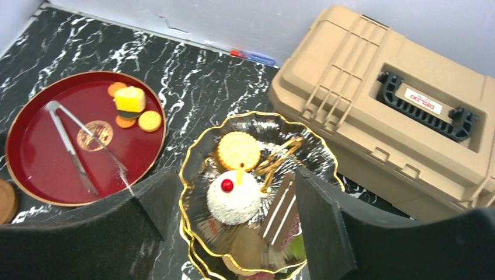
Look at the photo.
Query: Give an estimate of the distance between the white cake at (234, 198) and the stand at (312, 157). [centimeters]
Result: ~9.9 cm
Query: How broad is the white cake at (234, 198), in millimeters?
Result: About 57 mm.
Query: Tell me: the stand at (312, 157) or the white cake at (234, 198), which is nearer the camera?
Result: It looks like the white cake is nearer.
